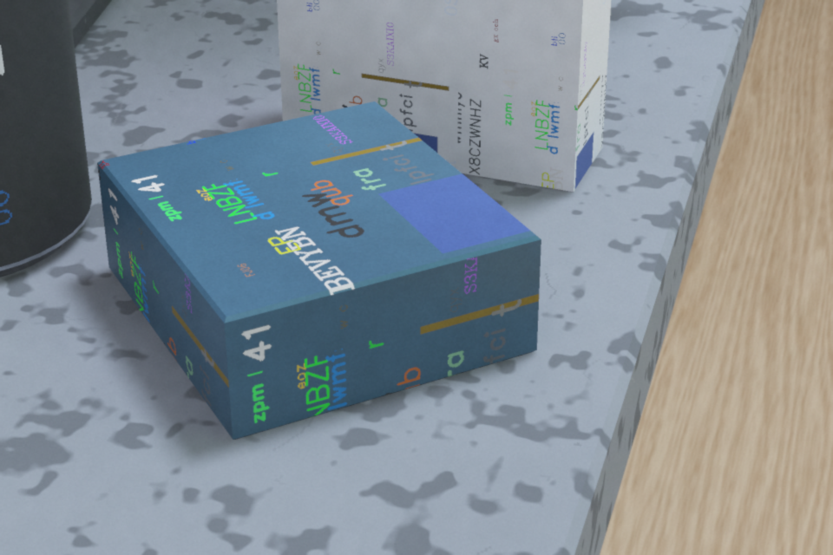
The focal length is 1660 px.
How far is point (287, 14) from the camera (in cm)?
42.8
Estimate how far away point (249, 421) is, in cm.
33.0
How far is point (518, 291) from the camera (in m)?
0.348
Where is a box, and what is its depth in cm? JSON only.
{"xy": [318, 264], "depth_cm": 33.4}
